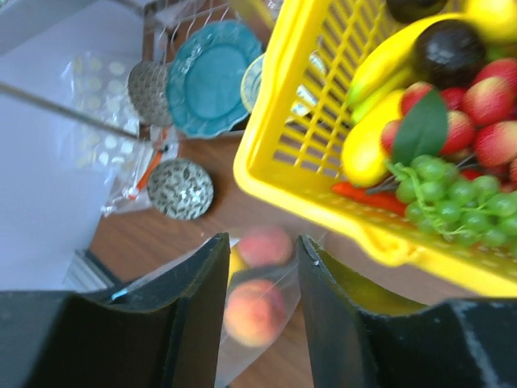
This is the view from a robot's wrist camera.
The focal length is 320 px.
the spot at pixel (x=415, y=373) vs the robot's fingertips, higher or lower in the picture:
lower
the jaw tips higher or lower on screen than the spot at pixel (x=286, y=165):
lower
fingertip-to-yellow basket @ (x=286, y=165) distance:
0.168 m
